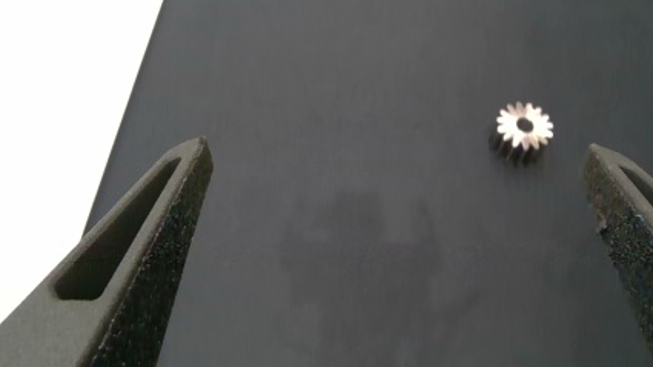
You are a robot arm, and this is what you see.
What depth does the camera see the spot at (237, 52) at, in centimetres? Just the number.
52.5
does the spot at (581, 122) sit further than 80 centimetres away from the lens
No
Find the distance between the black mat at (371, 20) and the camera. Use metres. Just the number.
0.542
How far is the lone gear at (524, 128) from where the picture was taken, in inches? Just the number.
17.4
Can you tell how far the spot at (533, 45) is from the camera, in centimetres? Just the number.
51.9
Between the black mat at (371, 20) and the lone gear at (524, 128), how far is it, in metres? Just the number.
0.209
